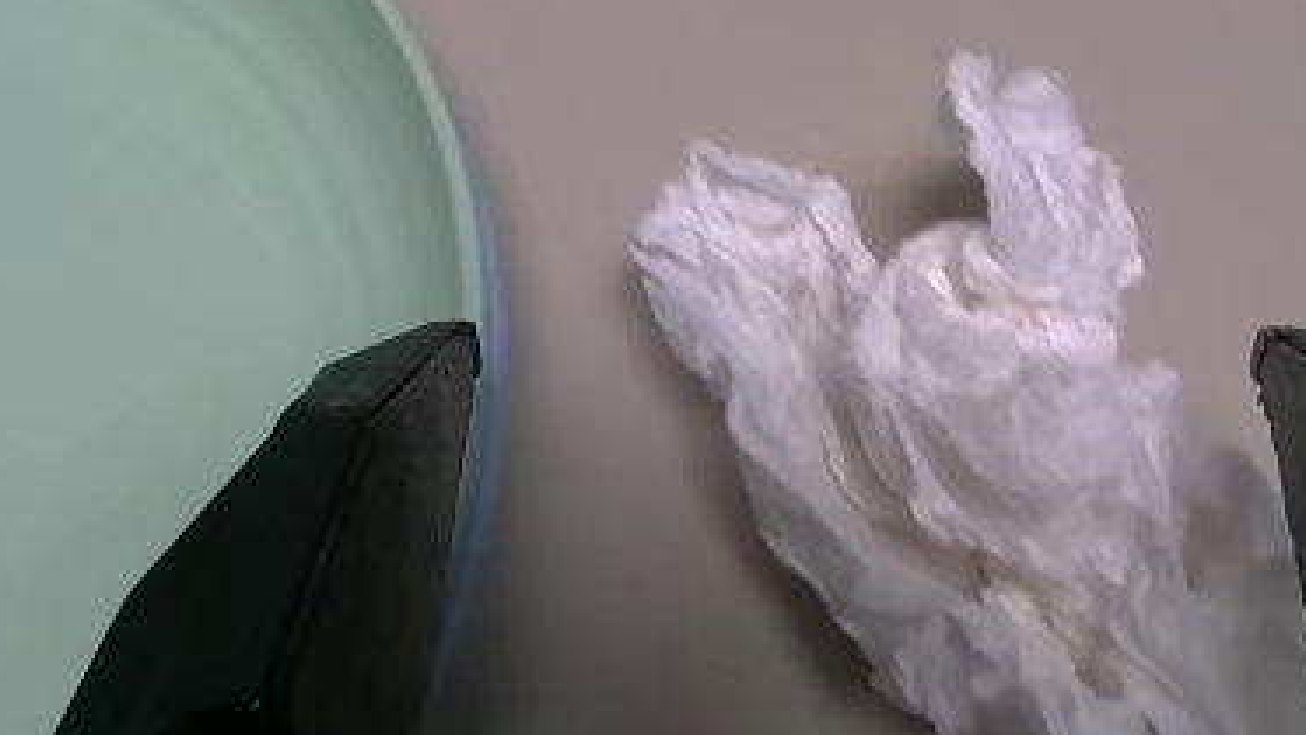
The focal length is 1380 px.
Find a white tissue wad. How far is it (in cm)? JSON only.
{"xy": [1059, 575], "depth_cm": 12.7}
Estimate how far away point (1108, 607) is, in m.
0.125
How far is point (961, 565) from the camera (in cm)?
13.5
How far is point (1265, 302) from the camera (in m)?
0.176
